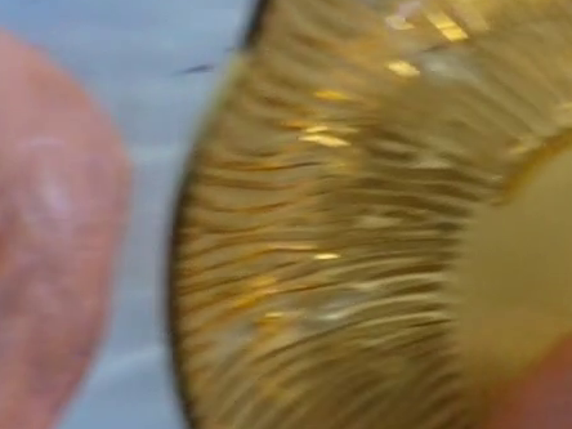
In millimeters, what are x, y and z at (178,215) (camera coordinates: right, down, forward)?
(-24, 0, 257)

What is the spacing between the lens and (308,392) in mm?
265

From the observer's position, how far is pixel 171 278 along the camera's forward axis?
0.258 m

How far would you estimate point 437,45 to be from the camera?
0.881 ft

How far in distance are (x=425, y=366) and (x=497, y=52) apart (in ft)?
0.240

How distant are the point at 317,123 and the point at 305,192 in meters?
0.016

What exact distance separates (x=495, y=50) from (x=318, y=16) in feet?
0.138

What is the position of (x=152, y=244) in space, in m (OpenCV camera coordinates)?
(-0.030, 0.007, 0.257)

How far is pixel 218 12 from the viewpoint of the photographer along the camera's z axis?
26.9 cm

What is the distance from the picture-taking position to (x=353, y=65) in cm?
26.4

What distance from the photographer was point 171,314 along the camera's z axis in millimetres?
258

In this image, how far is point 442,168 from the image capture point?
0.893 feet

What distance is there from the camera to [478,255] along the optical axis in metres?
0.275

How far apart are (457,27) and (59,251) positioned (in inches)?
4.33

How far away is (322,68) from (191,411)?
82mm

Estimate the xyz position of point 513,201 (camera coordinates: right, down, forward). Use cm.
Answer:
(5.3, -0.3, 27.7)

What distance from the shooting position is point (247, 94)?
0.844ft

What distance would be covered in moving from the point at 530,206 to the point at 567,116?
2.2 cm
